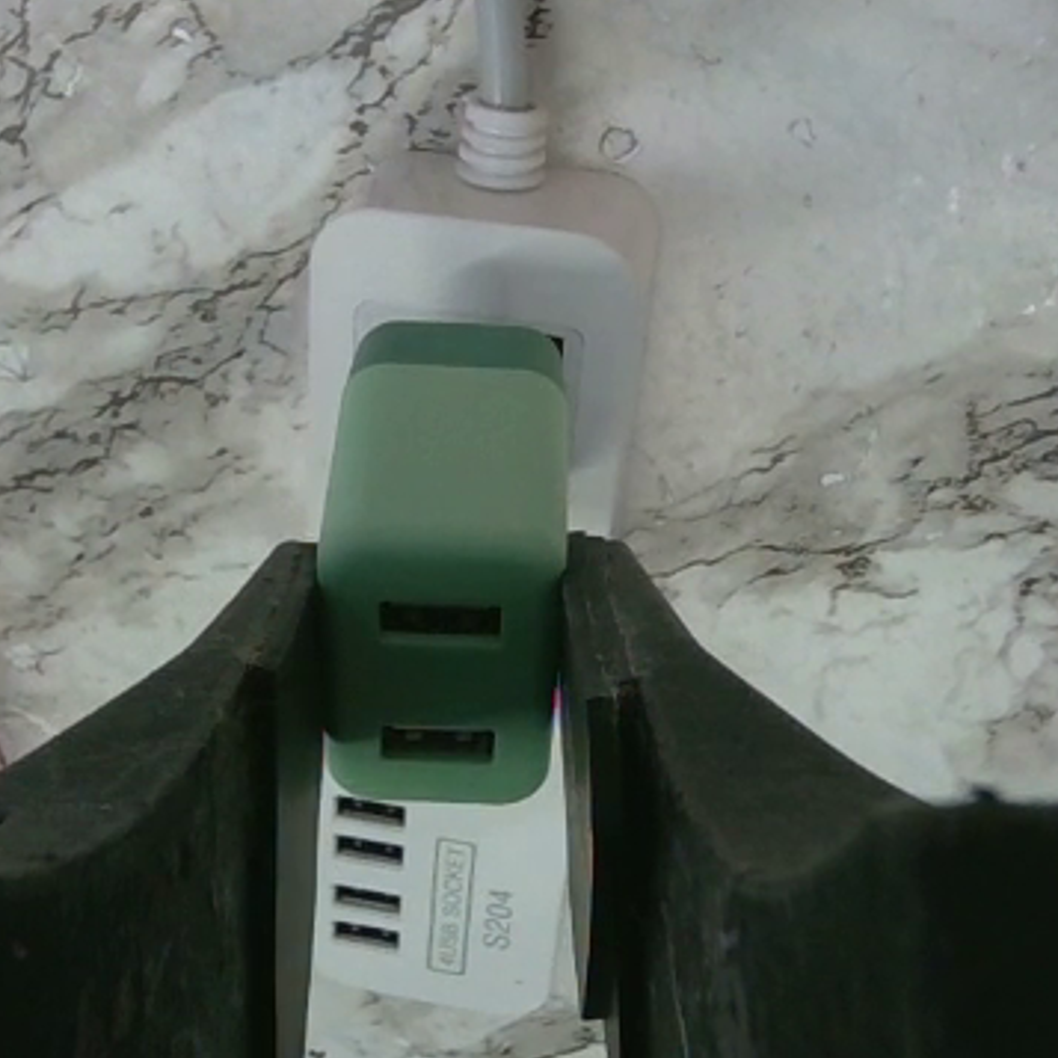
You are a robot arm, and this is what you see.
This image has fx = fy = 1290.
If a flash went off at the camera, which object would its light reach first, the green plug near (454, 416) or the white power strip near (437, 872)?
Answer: the green plug
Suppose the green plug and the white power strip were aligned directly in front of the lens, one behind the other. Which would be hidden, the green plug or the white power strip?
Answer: the white power strip
